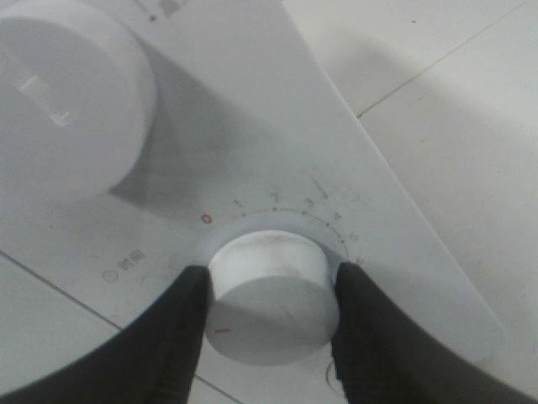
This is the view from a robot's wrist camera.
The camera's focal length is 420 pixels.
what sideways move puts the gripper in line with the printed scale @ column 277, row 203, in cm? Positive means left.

-0.2

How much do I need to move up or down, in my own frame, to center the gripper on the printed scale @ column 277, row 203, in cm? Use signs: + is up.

2.8

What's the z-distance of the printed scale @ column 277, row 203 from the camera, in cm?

11.2

